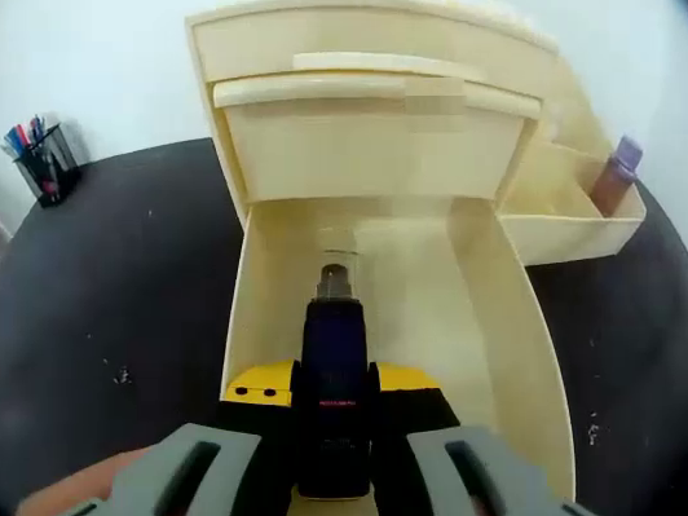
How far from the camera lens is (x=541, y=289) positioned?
0.534ft

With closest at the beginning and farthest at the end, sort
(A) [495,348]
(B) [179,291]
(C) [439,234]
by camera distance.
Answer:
(A) [495,348], (B) [179,291], (C) [439,234]

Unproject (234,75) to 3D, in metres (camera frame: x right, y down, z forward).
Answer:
(-0.035, -0.059, 0.069)

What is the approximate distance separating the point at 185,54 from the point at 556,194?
1.349 feet

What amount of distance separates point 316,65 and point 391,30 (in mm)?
27

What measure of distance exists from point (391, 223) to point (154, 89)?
314 millimetres

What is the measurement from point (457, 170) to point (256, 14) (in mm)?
99

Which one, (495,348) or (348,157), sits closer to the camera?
(348,157)

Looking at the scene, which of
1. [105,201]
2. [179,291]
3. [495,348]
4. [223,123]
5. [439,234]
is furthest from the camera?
[105,201]

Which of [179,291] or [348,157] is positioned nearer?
[348,157]

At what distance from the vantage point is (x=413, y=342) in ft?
0.462

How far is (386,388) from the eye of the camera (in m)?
0.085

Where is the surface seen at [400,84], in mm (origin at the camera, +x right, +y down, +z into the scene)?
(20, -57, 77)

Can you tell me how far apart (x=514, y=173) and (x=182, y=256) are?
213 millimetres

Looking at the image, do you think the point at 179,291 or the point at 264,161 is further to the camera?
the point at 179,291

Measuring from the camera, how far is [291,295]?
14.7 cm

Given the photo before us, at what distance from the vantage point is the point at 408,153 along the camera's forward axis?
0.102 metres

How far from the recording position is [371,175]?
0.111 m

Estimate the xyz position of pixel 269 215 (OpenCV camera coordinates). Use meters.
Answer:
(-0.039, -0.022, 0.140)

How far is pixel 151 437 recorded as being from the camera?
0.098 meters

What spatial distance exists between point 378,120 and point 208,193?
185mm

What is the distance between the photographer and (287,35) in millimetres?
61

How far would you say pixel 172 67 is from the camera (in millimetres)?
207
